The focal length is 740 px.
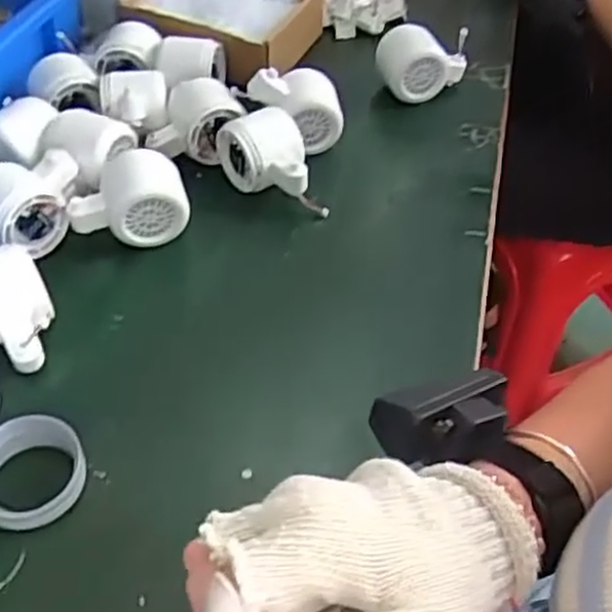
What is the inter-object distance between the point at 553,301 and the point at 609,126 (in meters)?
0.342

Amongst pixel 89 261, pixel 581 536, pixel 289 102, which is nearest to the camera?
pixel 581 536

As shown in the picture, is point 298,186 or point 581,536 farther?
point 298,186

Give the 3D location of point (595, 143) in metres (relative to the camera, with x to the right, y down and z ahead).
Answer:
(0.365, -0.206, 0.919)

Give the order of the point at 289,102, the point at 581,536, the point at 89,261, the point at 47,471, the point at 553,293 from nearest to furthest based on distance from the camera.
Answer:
the point at 581,536 < the point at 47,471 < the point at 89,261 < the point at 289,102 < the point at 553,293

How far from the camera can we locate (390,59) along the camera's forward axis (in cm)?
70.8

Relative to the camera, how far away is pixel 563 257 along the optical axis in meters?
1.124

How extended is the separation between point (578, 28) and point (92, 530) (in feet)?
2.537

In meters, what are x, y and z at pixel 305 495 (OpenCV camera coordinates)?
(0.000, 0.071, 0.282)

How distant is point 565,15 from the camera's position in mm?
862

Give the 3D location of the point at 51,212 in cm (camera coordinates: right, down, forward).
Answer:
(-18.4, -6.8, 54.5)

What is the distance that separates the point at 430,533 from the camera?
273 millimetres

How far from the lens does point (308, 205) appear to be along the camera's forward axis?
1.954ft

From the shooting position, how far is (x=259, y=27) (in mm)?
794

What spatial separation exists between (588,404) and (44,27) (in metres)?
0.549

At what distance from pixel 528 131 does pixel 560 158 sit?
56mm

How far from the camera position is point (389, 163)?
2.157ft

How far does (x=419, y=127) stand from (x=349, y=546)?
0.523m

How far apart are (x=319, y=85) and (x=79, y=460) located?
0.371m

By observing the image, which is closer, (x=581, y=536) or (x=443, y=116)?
(x=581, y=536)

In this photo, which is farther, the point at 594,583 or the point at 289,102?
the point at 289,102

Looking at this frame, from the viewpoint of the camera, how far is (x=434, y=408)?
1.140ft

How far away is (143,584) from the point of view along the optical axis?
0.402m
